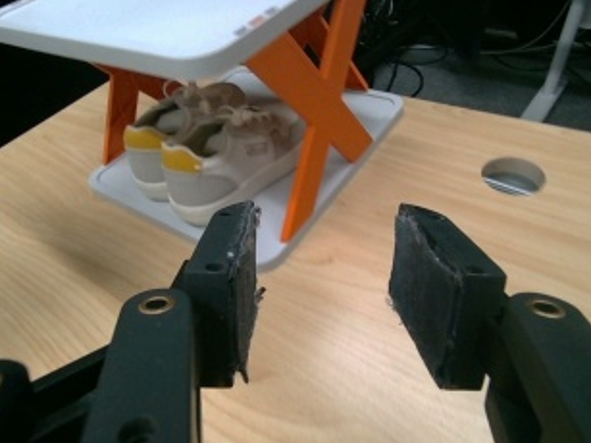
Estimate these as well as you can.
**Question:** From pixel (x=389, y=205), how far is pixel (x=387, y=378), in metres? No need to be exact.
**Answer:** Going straight from pixel (x=389, y=205) to pixel (x=387, y=378) covers 0.15 metres.

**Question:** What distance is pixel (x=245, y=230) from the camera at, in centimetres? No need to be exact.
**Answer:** The distance between the lens and pixel (x=245, y=230) is 9 centimetres.

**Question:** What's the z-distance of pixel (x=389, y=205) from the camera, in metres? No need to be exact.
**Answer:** The estimated depth of pixel (x=389, y=205) from the camera is 0.35 metres.

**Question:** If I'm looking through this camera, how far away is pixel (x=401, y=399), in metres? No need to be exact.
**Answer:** The depth of pixel (x=401, y=399) is 0.24 metres.

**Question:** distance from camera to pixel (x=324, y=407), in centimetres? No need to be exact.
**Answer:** The estimated depth of pixel (x=324, y=407) from the camera is 25 centimetres.

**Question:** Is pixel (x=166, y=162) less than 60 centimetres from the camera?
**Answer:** yes

